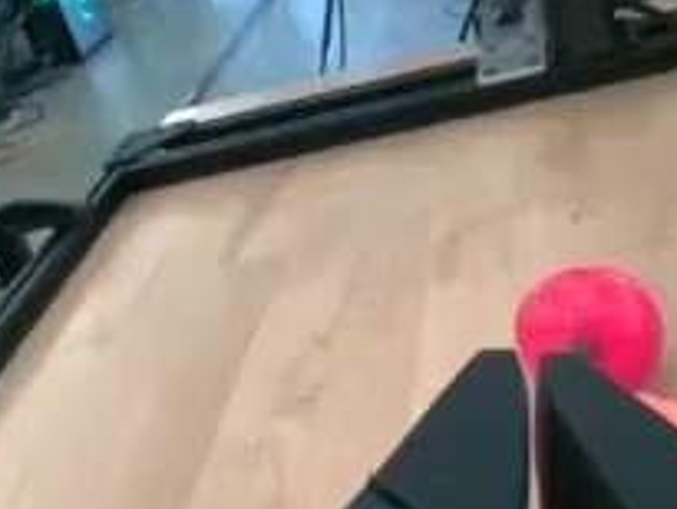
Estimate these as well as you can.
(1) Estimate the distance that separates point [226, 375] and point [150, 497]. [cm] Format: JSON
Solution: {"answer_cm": 8.9}
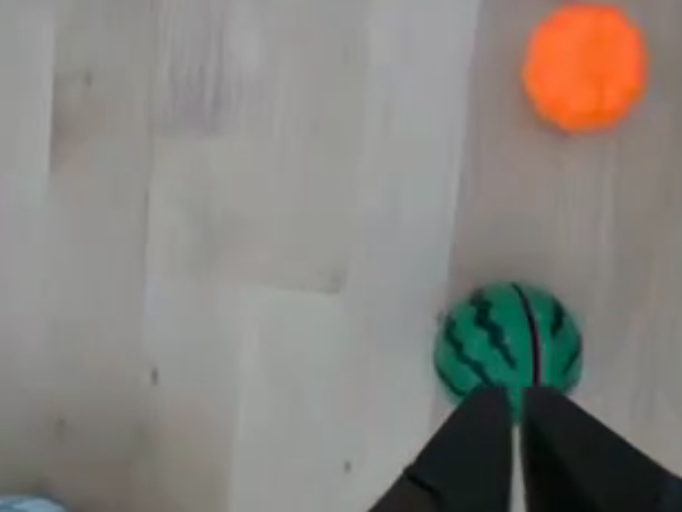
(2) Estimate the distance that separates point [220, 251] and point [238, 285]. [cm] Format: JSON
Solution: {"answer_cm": 1.8}
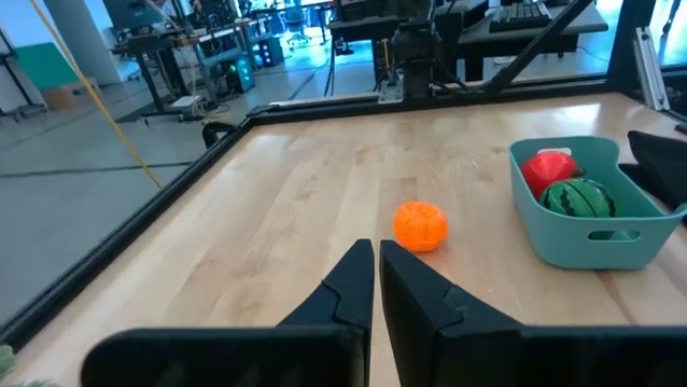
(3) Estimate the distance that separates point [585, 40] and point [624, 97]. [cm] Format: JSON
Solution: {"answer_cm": 41.4}
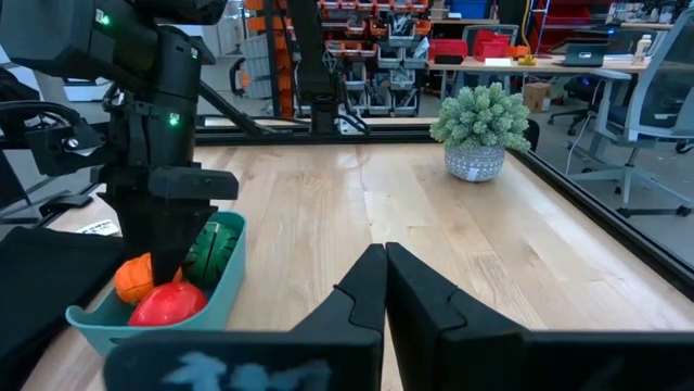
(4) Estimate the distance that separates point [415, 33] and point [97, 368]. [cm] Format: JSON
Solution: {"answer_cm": 221.4}
